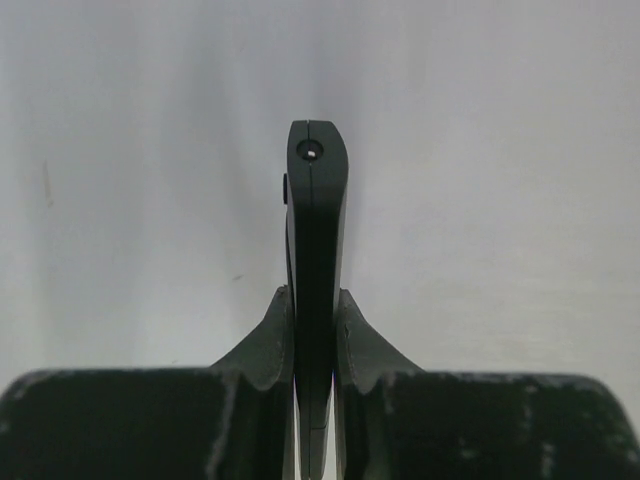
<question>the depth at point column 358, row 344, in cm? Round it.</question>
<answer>roughly 9 centimetres</answer>
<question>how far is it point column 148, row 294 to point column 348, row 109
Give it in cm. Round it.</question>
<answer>roughly 15 centimetres</answer>
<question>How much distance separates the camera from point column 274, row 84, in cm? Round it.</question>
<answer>roughly 18 centimetres</answer>
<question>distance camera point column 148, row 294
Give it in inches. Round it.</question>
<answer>roughly 9 inches</answer>
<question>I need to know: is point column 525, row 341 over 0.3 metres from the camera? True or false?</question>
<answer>false</answer>
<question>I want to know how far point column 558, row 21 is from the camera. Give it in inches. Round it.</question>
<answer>roughly 6 inches</answer>
